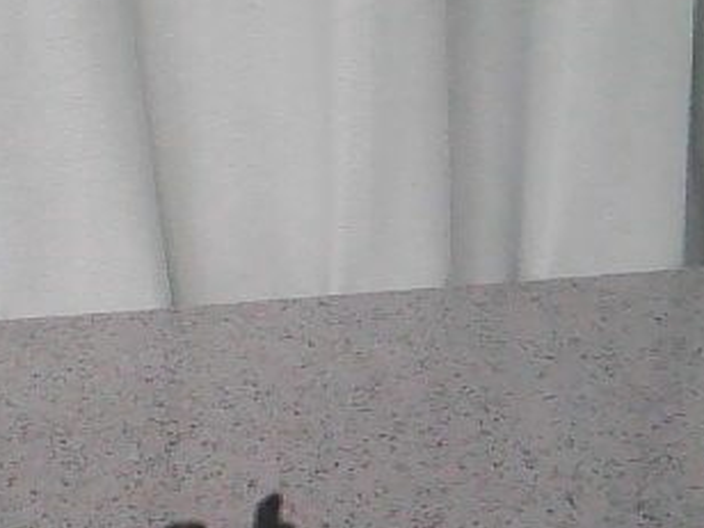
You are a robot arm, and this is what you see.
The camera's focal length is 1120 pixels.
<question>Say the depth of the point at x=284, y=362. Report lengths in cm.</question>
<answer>56.8</answer>
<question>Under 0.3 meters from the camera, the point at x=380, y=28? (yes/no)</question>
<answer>No.</answer>
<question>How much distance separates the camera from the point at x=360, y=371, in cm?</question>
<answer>56.3</answer>
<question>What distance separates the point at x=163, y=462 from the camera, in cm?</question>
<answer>49.4</answer>
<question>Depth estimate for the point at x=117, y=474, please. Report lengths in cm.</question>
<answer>48.6</answer>
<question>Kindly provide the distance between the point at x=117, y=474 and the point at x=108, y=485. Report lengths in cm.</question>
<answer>0.9</answer>
